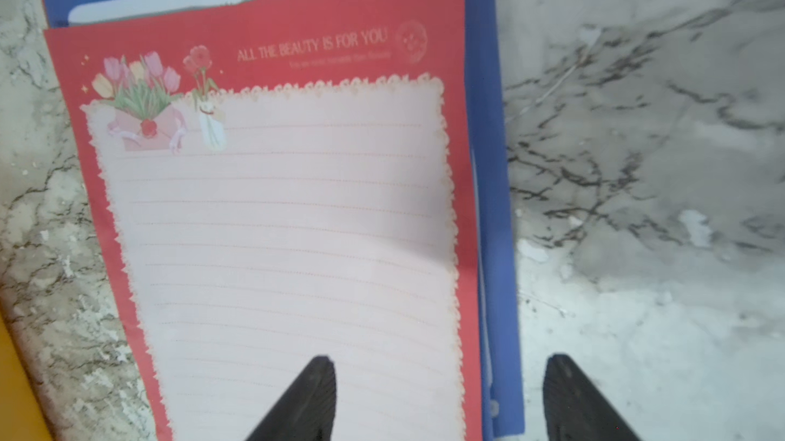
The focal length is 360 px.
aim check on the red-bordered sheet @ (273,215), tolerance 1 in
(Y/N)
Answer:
N
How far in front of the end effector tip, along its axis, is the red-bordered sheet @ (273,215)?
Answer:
roughly 5.6 cm
